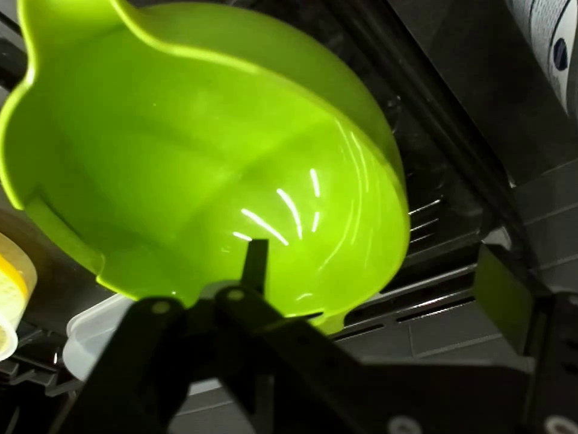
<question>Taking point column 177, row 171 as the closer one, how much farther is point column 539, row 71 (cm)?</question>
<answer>7.4 centimetres.</answer>
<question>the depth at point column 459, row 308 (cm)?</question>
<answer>39.7 centimetres.</answer>
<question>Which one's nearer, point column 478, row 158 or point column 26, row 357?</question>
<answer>Point column 478, row 158.</answer>
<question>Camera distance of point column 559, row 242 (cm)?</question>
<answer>36.4 centimetres.</answer>
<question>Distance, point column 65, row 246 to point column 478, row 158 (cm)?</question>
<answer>29.4 centimetres.</answer>
